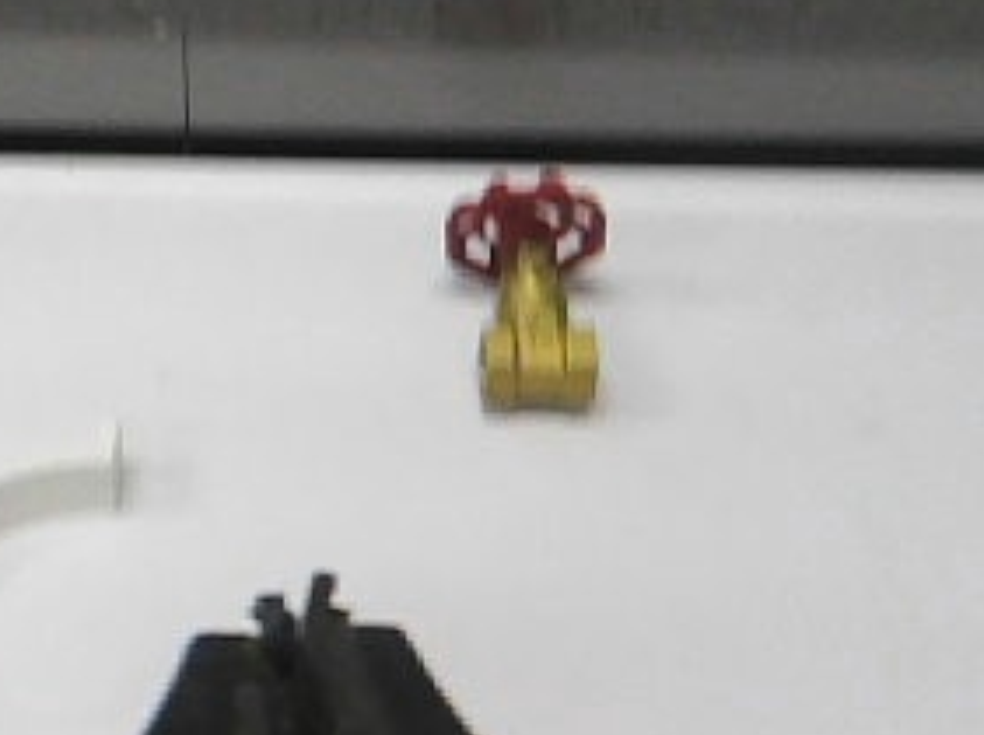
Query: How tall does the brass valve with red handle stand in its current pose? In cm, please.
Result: 4.0
